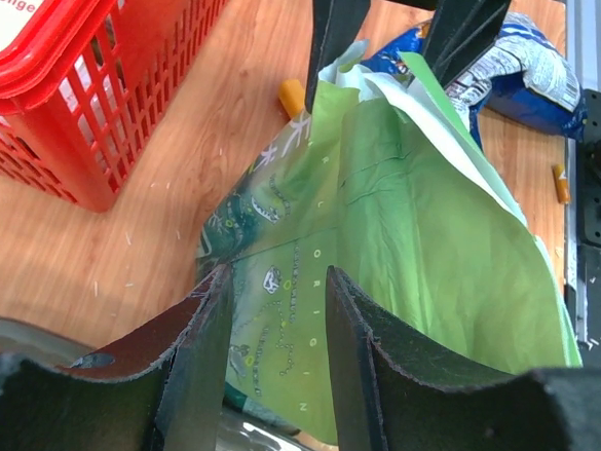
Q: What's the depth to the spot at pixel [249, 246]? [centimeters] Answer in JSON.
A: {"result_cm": 26.3}
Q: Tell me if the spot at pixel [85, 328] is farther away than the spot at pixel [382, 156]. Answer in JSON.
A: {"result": true}
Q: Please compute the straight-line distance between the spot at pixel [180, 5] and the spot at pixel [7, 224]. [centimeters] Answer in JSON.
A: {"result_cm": 23.5}
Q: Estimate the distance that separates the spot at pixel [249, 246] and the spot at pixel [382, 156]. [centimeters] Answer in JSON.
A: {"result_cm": 11.4}
